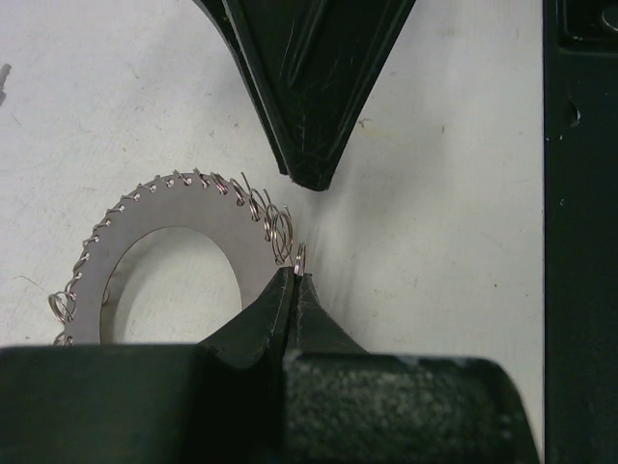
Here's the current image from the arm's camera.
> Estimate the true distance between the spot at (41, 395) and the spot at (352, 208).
Roughly 19.6 cm.
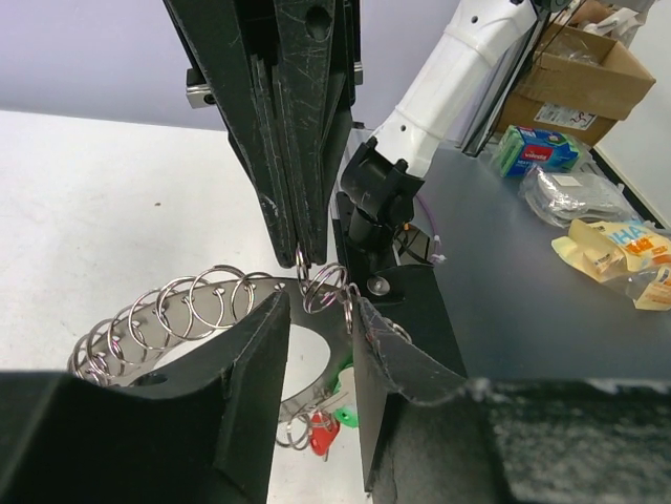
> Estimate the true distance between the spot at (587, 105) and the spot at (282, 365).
Roughly 94.9 cm.
